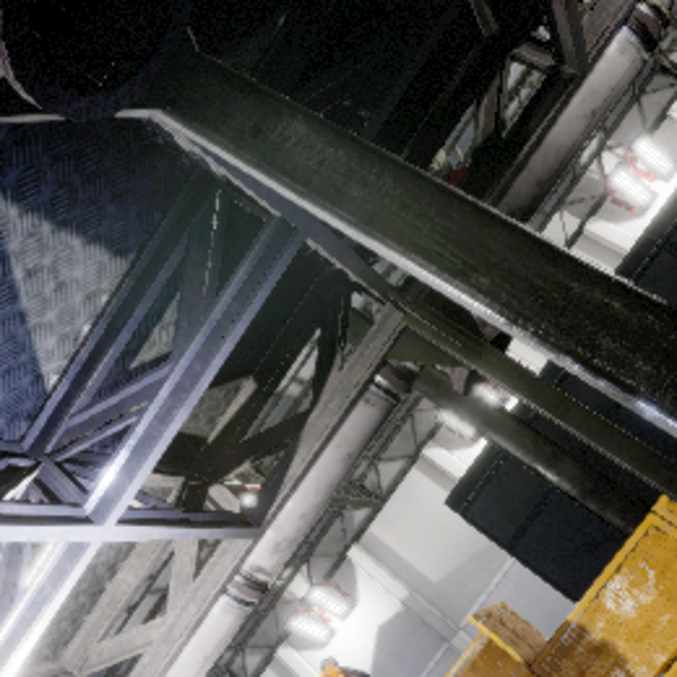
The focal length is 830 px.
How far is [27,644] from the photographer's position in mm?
4401

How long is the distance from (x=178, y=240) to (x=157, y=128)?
754 millimetres

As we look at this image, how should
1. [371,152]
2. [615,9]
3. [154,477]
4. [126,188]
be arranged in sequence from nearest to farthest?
[371,152], [126,188], [154,477], [615,9]

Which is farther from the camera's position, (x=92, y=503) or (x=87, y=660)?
(x=87, y=660)

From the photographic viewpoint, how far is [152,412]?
442 centimetres

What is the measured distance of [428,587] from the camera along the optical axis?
25.3 m

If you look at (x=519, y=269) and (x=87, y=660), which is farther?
(x=87, y=660)

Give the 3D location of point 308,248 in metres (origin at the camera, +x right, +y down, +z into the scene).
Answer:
(-0.25, -0.59, 5.71)

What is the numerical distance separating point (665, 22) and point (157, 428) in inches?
182

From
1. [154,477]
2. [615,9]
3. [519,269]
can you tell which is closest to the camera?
[519,269]

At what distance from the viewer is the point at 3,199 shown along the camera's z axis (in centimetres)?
370

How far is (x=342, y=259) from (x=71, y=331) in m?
1.59

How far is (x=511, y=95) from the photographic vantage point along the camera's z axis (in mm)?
19499

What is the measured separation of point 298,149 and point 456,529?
80.0 feet

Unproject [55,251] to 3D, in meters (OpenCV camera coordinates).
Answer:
(-1.47, -0.44, 4.13)

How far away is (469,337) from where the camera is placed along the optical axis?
19.2 ft

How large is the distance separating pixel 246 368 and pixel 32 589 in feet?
8.10

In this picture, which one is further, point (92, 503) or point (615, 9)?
point (615, 9)

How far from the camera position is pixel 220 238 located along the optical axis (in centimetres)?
451

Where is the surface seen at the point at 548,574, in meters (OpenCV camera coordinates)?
(3.55, 4.19, 15.04)

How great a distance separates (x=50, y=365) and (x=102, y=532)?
0.99 meters

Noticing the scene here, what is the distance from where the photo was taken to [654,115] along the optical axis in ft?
85.7

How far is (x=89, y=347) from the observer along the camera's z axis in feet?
15.3
